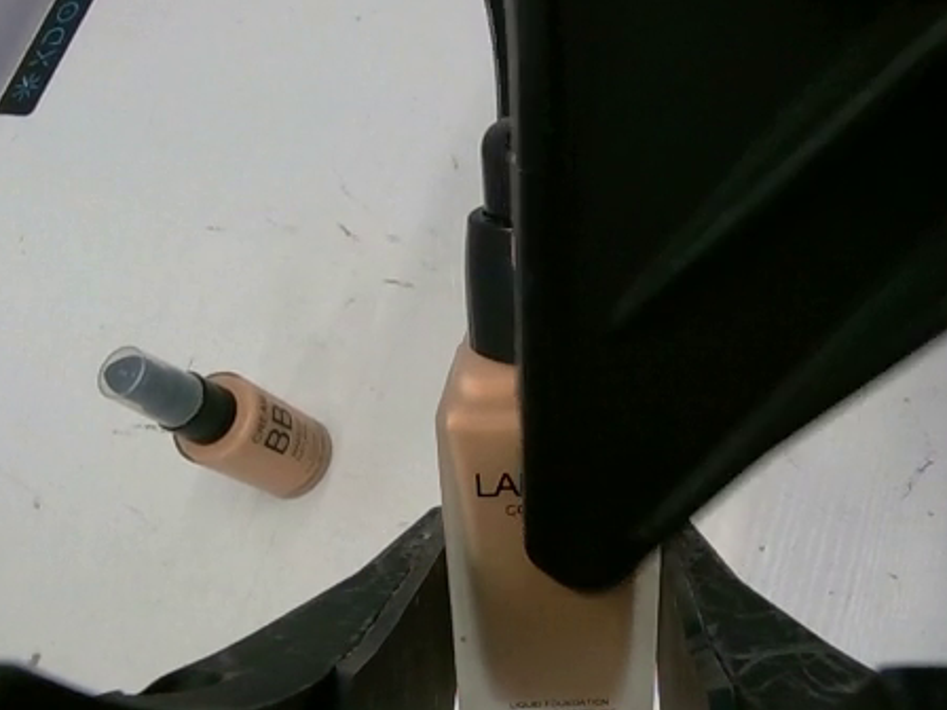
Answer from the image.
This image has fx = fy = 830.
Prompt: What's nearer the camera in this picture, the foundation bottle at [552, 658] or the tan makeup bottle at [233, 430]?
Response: foundation bottle

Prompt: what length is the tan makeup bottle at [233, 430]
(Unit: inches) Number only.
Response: 3.7

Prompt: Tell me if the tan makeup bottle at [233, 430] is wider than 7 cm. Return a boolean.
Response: false

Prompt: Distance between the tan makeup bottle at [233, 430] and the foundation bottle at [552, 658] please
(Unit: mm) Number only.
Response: 218

